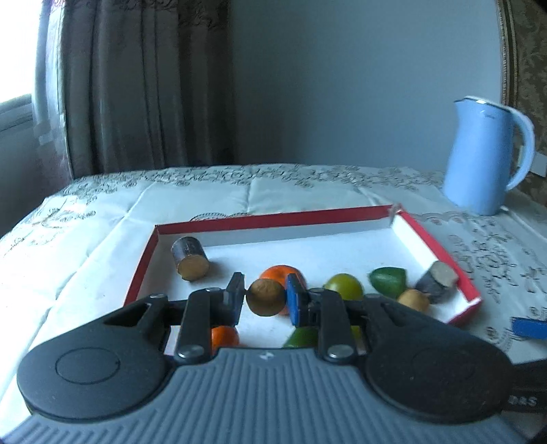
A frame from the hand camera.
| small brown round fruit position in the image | (265, 295) |
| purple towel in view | N |
